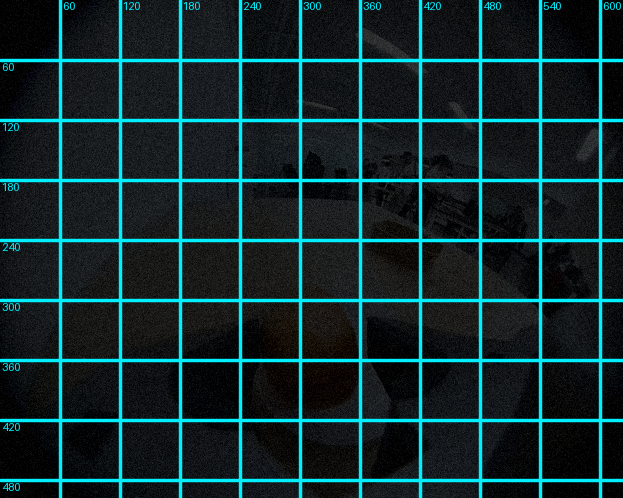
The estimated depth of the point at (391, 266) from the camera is 25 cm.
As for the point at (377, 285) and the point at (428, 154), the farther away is the point at (428, 154).
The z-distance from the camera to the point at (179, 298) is 14 cm.
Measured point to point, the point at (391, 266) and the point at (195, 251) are 36 cm apart.
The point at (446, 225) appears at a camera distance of 353 cm.
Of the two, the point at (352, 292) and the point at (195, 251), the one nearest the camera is the point at (352, 292).
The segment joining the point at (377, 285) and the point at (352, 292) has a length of 6 cm.
